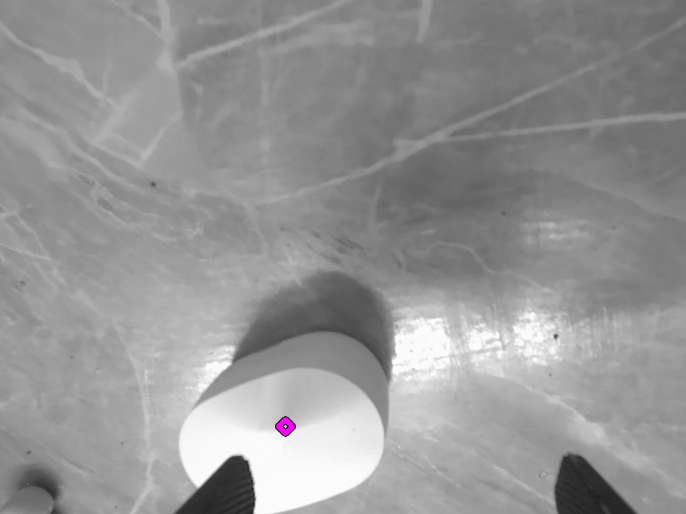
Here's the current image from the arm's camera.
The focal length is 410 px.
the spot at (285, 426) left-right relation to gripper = left
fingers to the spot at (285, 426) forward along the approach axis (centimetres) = 1.5
